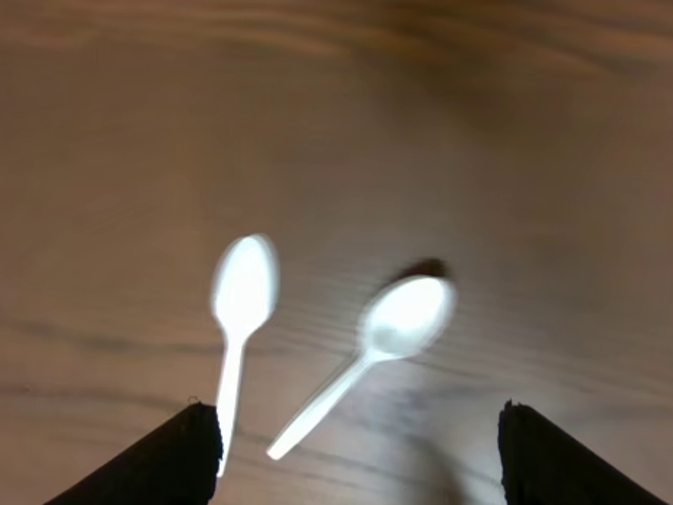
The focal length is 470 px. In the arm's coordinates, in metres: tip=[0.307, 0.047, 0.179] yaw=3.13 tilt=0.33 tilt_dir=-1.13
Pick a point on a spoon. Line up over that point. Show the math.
Spoon: pixel (403, 319)
Spot straight below the gripper: (400, 269)
Gap right in the image ≈ 0.002 m
Gap up in the image ≈ -0.029 m
Image right, in the arm's axes = (cos(yaw), sin(yaw)) = (cos(3.13), sin(3.13)) = (-1.000, 0.012)
Image up, in the arm's axes = (-sin(yaw), cos(yaw)) = (-0.012, -1.000)
Move = gap right · image right + gap up · image up = 0.002 · (-1.000, 0.012) + (-0.029) · (-0.012, -1.000) = (-0.002, 0.029) m
Target = tip + move = (0.307, 0.047) + (-0.002, 0.029) = (0.305, 0.076) m
Distance to move = √((-0.002)² + 0.029²) = 0.029 m
Lined up to begin with (within 0.02 m)? 0.029 ≥ 0.02, so no
